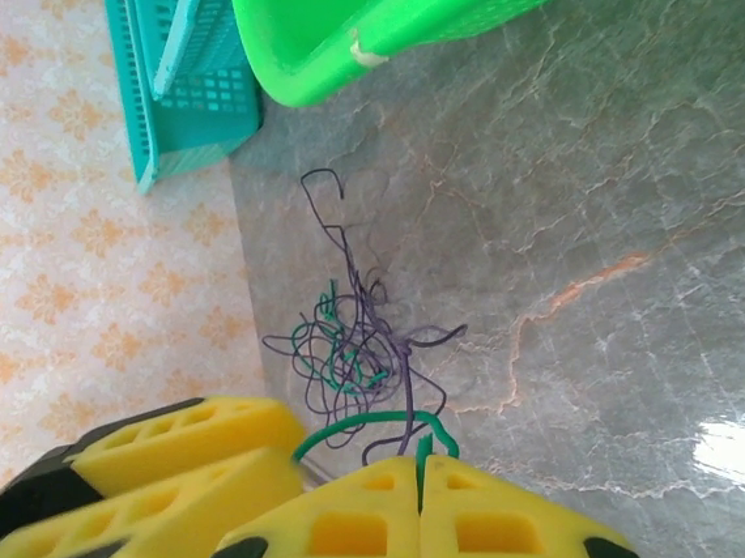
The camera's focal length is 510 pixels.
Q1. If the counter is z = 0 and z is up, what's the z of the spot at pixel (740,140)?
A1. Approx. 0.0 centimetres

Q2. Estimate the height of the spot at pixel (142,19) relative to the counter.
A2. Approx. 10.3 centimetres

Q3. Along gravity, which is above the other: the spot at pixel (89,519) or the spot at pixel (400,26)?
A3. The spot at pixel (89,519)

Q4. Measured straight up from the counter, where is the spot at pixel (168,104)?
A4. Approx. 9.1 centimetres

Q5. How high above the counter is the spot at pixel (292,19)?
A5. Approx. 8.1 centimetres

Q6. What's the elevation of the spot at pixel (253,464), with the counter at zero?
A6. Approx. 14.3 centimetres

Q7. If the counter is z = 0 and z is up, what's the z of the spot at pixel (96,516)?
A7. Approx. 17.5 centimetres

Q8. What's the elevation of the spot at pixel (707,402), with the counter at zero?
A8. Approx. 0.0 centimetres

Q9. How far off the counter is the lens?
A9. Approx. 16.7 centimetres

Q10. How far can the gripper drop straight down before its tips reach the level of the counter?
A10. Approx. 12.2 centimetres

